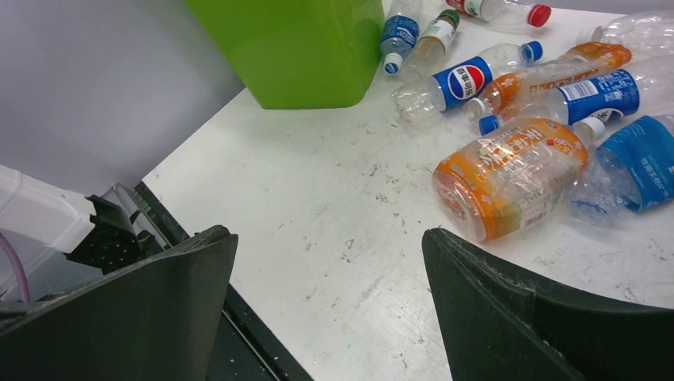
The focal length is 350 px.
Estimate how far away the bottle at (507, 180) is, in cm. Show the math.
Actual size ≈ 19.8 cm
Endpoints: (446, 211), (603, 132)
Size in the image = √((603 - 446)² + (211 - 132)²) = 176 px
Distance = focal length × actual size / size in the image = 350 × 19.8 / 176 = 39.4 cm
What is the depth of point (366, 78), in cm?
62.0
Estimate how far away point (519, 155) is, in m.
0.37
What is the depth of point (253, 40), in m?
0.55
